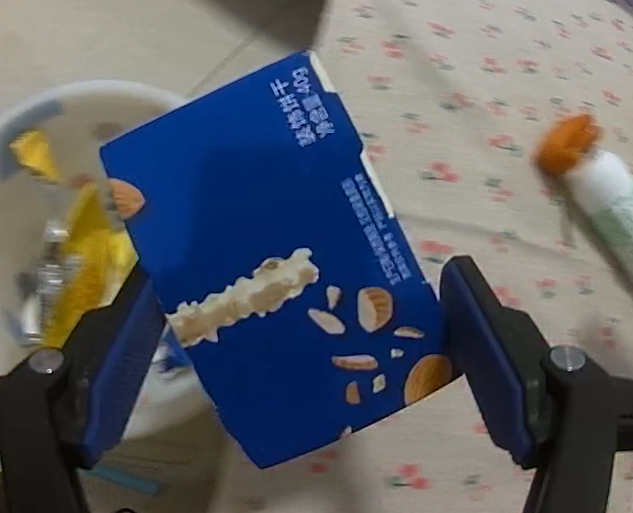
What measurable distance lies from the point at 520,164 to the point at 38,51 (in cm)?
62.4

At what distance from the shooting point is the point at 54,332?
9.62 inches

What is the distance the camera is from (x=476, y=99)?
0.27 meters

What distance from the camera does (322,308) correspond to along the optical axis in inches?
4.32

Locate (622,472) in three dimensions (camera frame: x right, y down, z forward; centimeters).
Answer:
(17.0, 13.6, 21.7)

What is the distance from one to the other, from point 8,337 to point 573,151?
0.36 metres

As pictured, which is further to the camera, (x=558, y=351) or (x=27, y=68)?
(x=27, y=68)

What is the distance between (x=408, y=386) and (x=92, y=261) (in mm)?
236

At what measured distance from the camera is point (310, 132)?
0.346ft

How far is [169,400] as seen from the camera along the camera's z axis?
0.20 m

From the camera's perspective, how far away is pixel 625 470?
217 mm

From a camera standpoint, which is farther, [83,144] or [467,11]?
[467,11]

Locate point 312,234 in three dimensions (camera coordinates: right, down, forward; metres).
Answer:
(-0.001, -0.005, 0.108)

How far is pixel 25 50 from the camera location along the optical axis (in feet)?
1.78

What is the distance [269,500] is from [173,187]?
0.15 m

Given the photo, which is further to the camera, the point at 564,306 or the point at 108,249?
the point at 108,249

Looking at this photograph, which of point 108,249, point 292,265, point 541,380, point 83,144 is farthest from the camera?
point 108,249

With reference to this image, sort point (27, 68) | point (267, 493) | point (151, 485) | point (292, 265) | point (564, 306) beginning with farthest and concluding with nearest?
point (27, 68), point (151, 485), point (564, 306), point (267, 493), point (292, 265)

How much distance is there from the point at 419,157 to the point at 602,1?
291 millimetres

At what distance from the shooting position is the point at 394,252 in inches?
4.29

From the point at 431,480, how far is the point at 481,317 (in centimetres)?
14.1

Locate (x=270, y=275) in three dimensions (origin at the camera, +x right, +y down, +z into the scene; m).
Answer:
(-0.010, 0.004, 0.108)

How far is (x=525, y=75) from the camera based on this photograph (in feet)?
0.94
